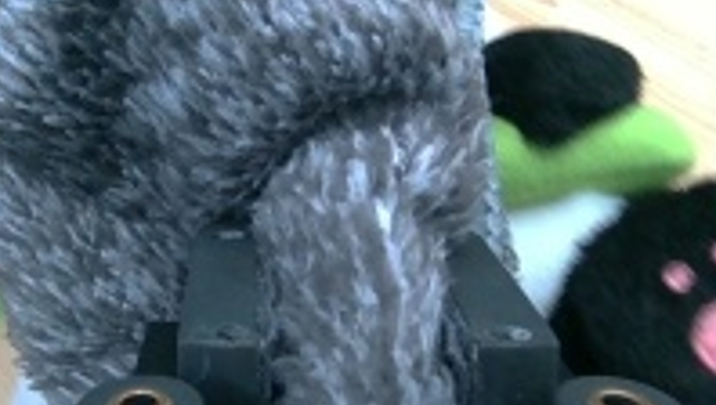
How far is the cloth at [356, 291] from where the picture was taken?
8.3 cm.
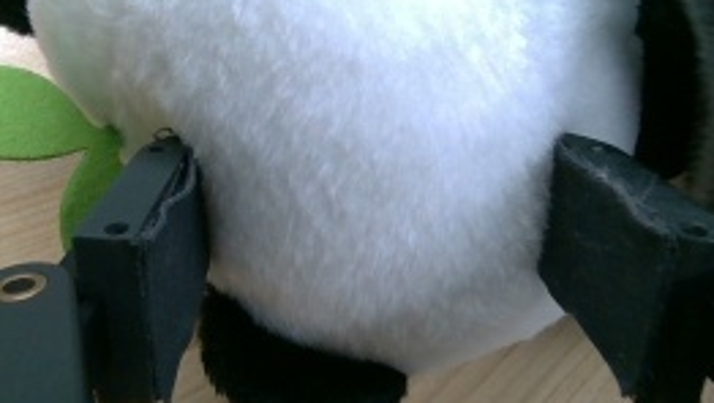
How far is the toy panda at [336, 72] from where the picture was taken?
7.8 cm.
